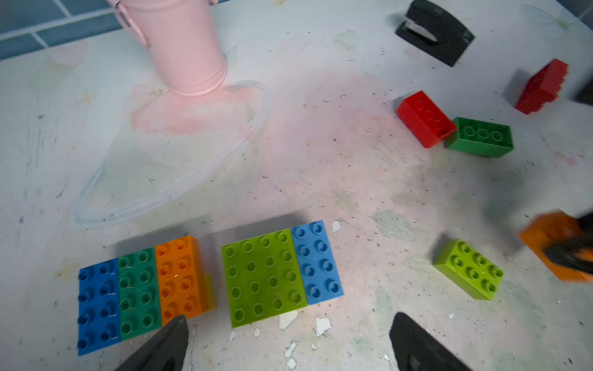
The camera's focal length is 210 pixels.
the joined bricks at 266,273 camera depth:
17.9 cm
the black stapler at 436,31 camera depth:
28.8 cm
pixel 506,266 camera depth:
22.0 cm
